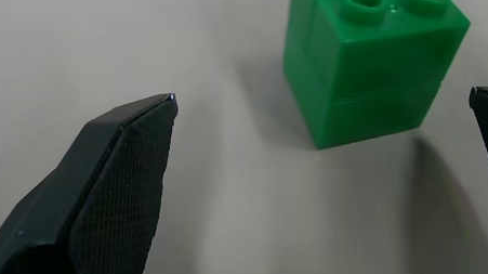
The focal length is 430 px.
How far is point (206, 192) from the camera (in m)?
0.11
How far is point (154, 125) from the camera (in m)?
0.09
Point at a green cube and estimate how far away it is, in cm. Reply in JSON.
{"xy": [371, 44], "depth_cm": 9.3}
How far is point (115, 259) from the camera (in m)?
0.07
